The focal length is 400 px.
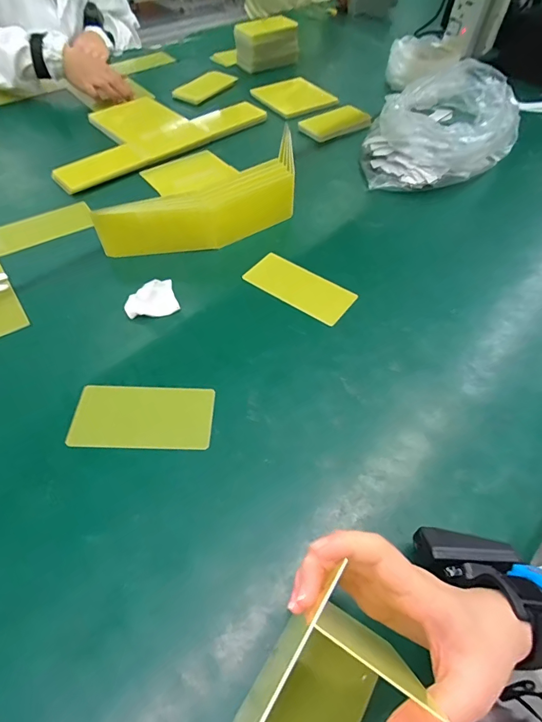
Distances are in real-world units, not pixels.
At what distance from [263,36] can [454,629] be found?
1.111 metres

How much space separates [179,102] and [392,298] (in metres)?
0.674

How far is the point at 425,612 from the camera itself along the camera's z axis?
0.210 m

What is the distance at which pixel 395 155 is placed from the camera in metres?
0.669

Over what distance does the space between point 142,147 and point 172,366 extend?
469 mm

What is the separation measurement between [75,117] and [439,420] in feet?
3.222

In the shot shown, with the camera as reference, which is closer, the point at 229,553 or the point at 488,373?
the point at 229,553

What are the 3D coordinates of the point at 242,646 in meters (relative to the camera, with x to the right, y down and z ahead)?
(-0.021, 0.209, 0.292)

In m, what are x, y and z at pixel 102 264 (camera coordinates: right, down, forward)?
(-0.225, -0.129, 0.534)

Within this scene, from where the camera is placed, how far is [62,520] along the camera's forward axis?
0.341 m

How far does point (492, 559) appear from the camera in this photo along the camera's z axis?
295 millimetres

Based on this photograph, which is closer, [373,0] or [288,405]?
[288,405]

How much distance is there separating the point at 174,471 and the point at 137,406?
0.262 ft

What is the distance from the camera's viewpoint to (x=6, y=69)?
746 millimetres

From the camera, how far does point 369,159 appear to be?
2.306 feet

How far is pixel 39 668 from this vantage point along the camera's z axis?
27.9 centimetres

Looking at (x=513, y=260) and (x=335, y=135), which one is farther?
(x=335, y=135)

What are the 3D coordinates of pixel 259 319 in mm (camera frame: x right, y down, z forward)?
(-13, -50, 483)

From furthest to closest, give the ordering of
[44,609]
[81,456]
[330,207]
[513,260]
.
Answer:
[330,207] → [513,260] → [81,456] → [44,609]

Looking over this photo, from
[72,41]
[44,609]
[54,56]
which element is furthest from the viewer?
[72,41]

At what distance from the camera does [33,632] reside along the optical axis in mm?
294

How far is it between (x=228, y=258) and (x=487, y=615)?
0.473 m

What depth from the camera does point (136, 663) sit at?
0.934ft
